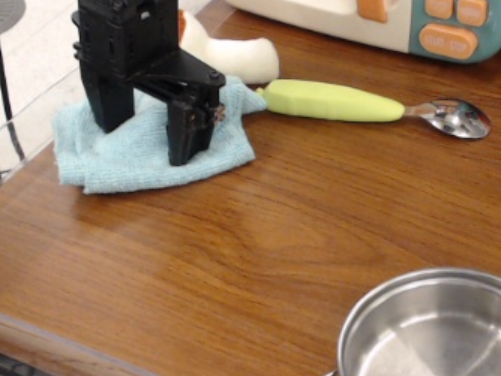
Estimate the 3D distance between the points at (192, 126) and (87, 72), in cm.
7.1
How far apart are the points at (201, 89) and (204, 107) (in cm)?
1.0
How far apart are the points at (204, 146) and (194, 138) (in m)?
0.009
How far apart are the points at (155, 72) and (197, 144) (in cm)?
6.2
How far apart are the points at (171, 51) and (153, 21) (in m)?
0.03
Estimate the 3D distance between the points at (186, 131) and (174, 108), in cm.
1.4
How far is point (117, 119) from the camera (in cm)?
55.4
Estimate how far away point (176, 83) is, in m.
0.51
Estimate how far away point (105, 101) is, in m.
0.54
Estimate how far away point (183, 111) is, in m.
0.50
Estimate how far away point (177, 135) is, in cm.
51.1
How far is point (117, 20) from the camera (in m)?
0.45
